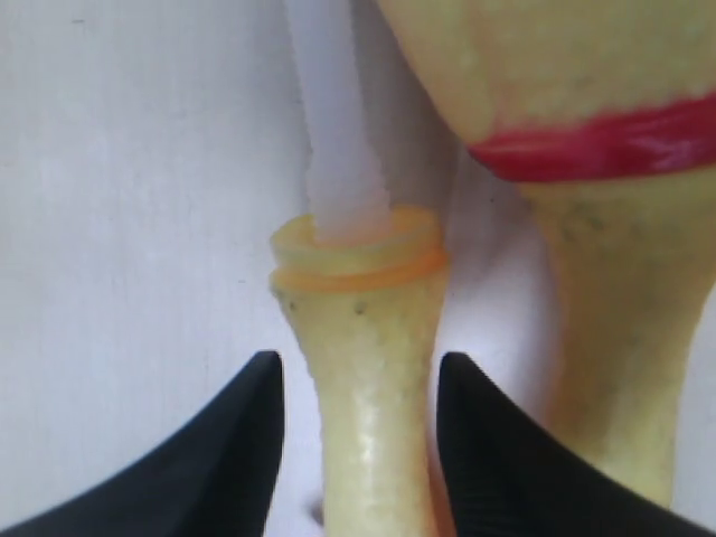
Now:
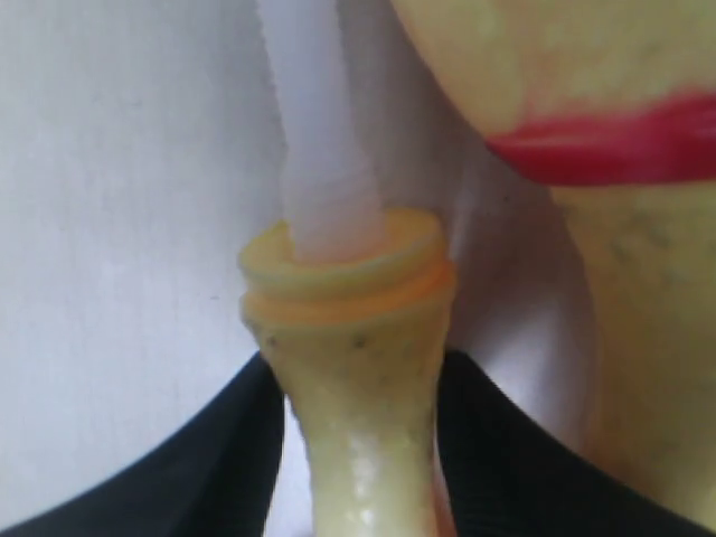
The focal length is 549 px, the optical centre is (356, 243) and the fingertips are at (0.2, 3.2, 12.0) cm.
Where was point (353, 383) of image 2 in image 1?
[358, 346]
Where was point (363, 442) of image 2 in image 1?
[363, 397]
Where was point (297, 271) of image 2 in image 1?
[316, 250]
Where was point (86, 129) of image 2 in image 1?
[136, 134]
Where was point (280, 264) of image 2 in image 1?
[302, 245]
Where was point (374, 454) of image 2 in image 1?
[372, 408]
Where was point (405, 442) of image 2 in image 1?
[398, 398]
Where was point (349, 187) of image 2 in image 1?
[363, 183]
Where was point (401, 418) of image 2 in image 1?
[394, 376]
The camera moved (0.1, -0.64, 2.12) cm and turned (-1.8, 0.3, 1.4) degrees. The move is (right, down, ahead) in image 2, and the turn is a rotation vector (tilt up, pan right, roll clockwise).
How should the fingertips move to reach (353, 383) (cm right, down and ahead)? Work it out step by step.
Same point in image 1: (358, 346)
Lens distortion: small
Corrected for the turn = (358, 346) rotated by (1.8, -0.3, -1.4) degrees = (357, 328)
Disparity in y = 328 − 383 = -55 px
Pixels from centre = 328 − 243 = 85 px
Depth = (focal length × move down − pixels from centre × move ahead) / disparity = (549 × (-0.64) − 85 × 2.12) / (-55) = (-351.36 − 180.2) / (-55) = -531.56 / (-55) = 9.7 cm
Right of the camera = (x − centre x) × depth / focal length = (353 − 356) × 9.7 / 549 = -0.1 cm
Down from the camera = (y − centre y) × depth / focal length = (383 − 243) × 9.7 / 549 = 2.5 cm
Offset = (right, down, depth) − fingertips = (-0.1, 2.5, 9.7) − (0.2, 3.2, 12.0) = (-0.3, -0.7, -2.3) cm
Between the fingers? maybe
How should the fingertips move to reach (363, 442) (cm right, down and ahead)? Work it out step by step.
Same point in image 1: (363, 397)
Lens distortion: small
Corrected for the turn = (363, 397) rotated by (1.8, -0.3, -1.4) degrees = (364, 378)
Disparity in y = 378 − 442 = -64 px
Pixels from centre = 378 − 243 = 135 px
Depth = (focal length × move down − pixels from centre × move ahead) / disparity = (549 × (-0.64) − 135 × 2.12) / (-64) = (-351.36 − 286.2) / (-64) = -637.56 / (-64) = 10.0 cm
Right of the camera = (x − centre x) × depth / focal length = (363 − 356) × 10.0 / 549 = 0.1 cm
Down from the camera = (y − centre y) × depth / focal length = (442 − 243) × 10.0 / 549 = 3.6 cm
Offset = (right, down, depth) − fingertips = (0.1, 3.6, 10.0) − (0.2, 3.2, 12.0) = (-0.1, 0.4, -2.0) cm
Between the fingers? yes
